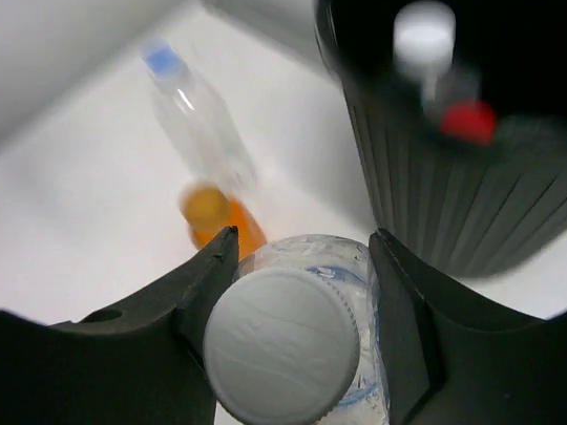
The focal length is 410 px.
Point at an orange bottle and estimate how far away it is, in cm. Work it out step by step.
Position in the image: (208, 210)
Edges: (192, 240), (243, 205)
Apparent size = sqrt((243 - 192)**2 + (240 - 205)**2) = 62 px
True size ~ 5.8 cm
Distance = focal length * true size / apparent size = 410 * 5.8 / 62 = 38.4 cm
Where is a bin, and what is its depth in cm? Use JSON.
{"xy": [544, 13], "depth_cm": 33.1}
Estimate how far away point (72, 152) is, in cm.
57.1
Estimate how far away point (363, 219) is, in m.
0.454
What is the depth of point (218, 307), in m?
0.084
